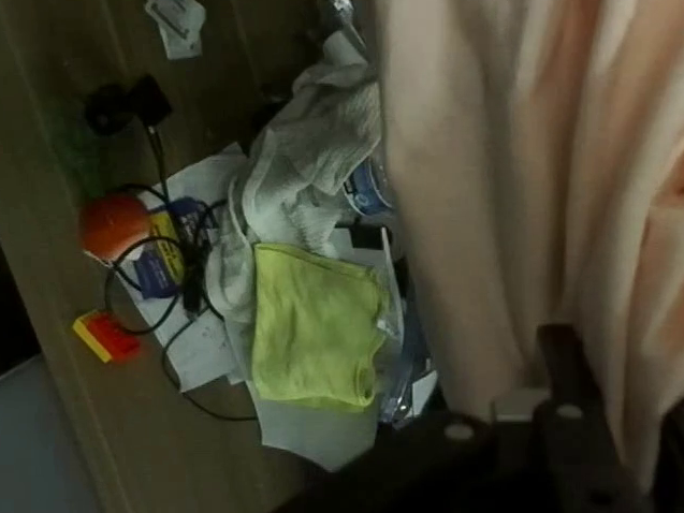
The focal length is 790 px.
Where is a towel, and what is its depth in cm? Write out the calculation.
Position in the image: (321, 295)
Edges: (315, 407), (321, 256)
Size in pixels = √((321 - 315)² + (407 - 256)²) = 151 px
True size ≈ 16.5 cm
Depth = focal length · true size / size in pixels = 790 · 16.5 / 151 = 86.3 cm
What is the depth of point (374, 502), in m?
0.10
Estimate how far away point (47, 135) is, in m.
0.96
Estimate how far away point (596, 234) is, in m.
0.16
